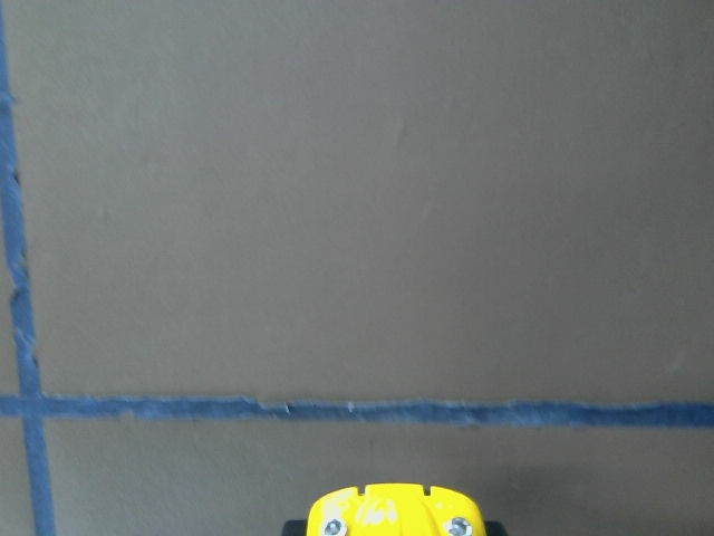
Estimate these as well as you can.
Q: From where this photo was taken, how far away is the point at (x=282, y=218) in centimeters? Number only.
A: 20.6
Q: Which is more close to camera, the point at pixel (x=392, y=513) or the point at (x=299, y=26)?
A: point at pixel (x=392, y=513)
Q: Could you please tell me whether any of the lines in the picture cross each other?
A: Yes, they do.
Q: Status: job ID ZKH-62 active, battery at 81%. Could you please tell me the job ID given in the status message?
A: ZKH-62
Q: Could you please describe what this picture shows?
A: A plain, flat surface is crossed by worn lines, with a shiny object that has two metal screws partly visible at the bottom edge.
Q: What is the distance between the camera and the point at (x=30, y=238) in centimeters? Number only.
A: 21.9
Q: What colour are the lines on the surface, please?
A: The lines are blue.
